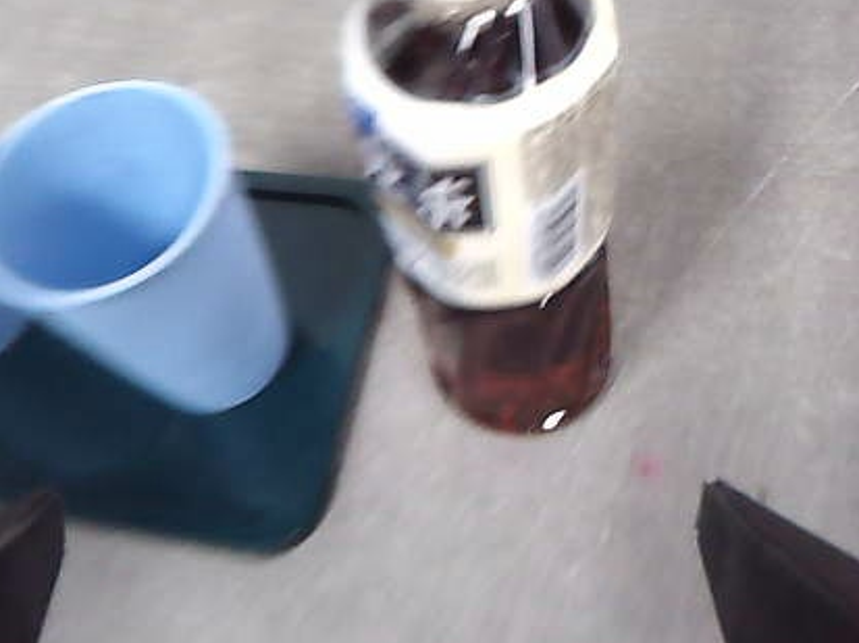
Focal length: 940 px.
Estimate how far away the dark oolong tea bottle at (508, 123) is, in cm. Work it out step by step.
Real span ≈ 5.7 cm
Endpoints: (354, 123), (612, 123)
Span in pixels = 612 - 354 = 258 px
Distance from the camera = focal length × real span / span in pixels = 940 × 5.7 / 258 = 20.8 cm
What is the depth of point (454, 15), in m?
0.185
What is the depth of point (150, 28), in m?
0.477
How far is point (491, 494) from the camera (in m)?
0.326
